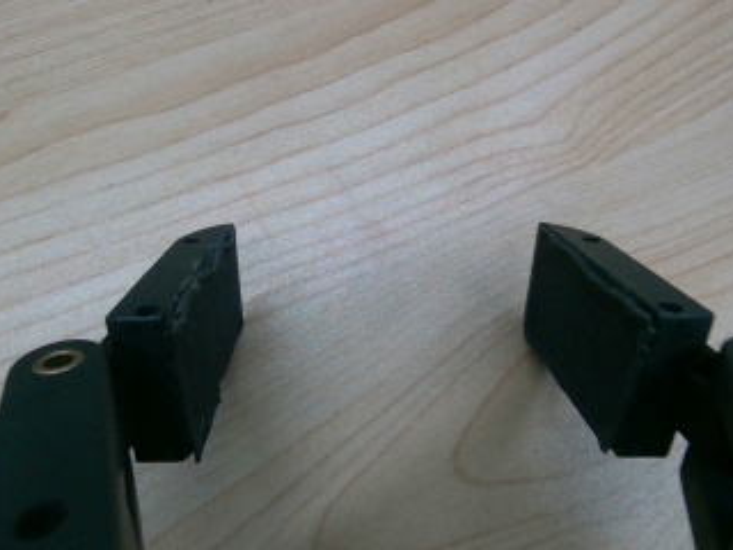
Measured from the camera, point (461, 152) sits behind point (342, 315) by 2 cm.
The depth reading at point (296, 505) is 9 cm.
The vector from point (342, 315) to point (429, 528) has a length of 5 cm.
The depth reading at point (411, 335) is 11 cm.
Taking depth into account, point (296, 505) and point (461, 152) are 9 cm apart.
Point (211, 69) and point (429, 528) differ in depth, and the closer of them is point (429, 528).
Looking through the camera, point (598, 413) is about 8 cm away.
